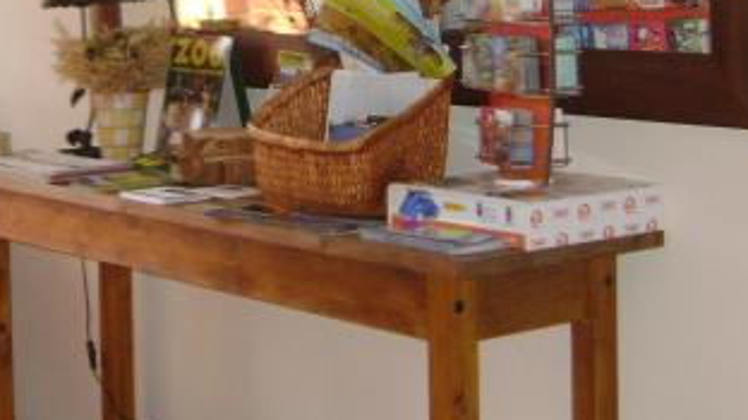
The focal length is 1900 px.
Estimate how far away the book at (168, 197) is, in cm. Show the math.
Endpoints: (117, 195), (207, 195)
Real size ≈ 15.6 cm
Apparent size = 207 - 117 = 90 px
Depth = focal length * real size / apparent size = 1900 * 15.6 / 90 = 329.3 cm
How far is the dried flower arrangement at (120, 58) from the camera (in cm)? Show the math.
Endpoints: (54, 61), (170, 56)
Real size ≈ 23.2 cm
Apparent size = sqrt((170 - 54)^2 + (61 - 56)^2) = 116 px
Depth = focal length * real size / apparent size = 1900 * 23.2 / 116 = 380.0 cm
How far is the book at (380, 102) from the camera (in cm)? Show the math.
Endpoints: (329, 82), (436, 82)
Real size ≈ 17.3 cm
Apparent size = 436 - 329 = 107 px
Depth = focal length * real size / apparent size = 1900 * 17.3 / 107 = 307.2 cm
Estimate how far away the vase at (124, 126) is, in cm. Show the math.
Endpoints: (120, 92), (120, 160)
Real size ≈ 13.6 cm
Apparent size = 160 - 92 = 68 px
Depth = focal length * real size / apparent size = 1900 * 13.6 / 68 = 380.0 cm
